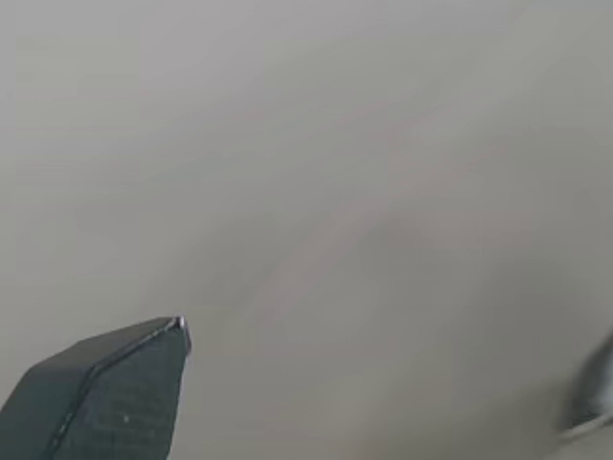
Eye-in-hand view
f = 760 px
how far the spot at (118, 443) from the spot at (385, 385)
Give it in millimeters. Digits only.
66
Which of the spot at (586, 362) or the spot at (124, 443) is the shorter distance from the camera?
spot at (124, 443)
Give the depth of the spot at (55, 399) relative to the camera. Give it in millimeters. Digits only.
72
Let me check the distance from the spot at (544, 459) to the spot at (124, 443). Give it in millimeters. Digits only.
74
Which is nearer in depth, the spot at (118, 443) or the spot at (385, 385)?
spot at (118, 443)
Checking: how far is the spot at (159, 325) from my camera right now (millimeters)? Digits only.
97
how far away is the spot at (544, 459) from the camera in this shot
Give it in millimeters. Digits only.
122
